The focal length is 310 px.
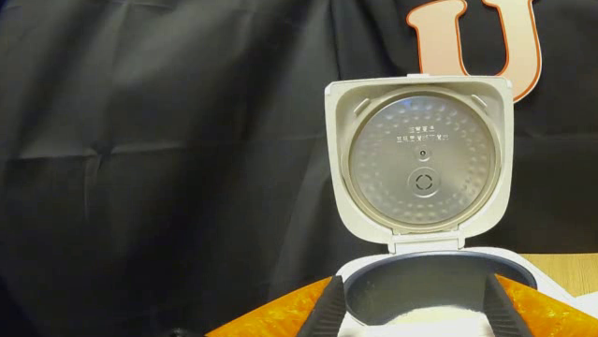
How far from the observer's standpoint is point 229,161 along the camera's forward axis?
717mm

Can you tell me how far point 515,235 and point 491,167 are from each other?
35.1 cm

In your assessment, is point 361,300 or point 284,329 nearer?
point 284,329

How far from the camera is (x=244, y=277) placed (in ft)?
2.310

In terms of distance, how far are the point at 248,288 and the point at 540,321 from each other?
2.370 feet

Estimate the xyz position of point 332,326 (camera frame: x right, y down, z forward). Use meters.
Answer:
(0.009, 0.082, 0.122)

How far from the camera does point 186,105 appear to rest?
25.88 inches

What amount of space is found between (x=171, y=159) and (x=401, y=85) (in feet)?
1.704

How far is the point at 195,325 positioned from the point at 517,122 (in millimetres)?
909

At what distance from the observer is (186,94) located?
0.656 meters

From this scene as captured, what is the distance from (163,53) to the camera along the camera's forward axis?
2.036 ft

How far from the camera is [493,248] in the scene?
326 millimetres

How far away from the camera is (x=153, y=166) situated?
0.611m

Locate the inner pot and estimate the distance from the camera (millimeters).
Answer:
(430,288), 349 millimeters

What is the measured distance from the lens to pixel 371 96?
1.175 ft

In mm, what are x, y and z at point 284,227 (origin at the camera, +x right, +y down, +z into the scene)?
(-43, 173, 775)

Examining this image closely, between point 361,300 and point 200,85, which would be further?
point 200,85

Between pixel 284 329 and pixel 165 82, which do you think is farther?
pixel 165 82
